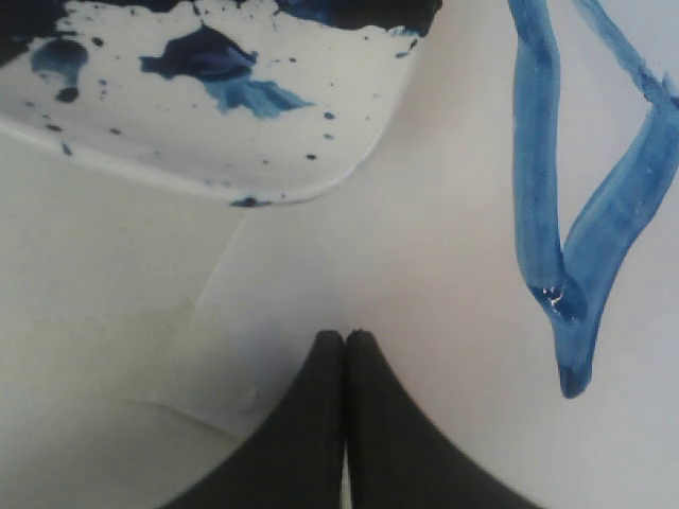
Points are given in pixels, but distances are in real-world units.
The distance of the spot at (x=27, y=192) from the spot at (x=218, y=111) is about 4.1 cm.
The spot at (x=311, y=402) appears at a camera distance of 8.5 cm.
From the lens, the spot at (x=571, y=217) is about 19.2 cm away.
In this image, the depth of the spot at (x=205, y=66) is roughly 11.6 cm.
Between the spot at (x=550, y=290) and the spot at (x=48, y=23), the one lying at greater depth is the spot at (x=550, y=290).
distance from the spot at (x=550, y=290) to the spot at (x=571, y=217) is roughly 3.1 cm
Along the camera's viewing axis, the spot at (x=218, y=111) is 11.1 cm out.
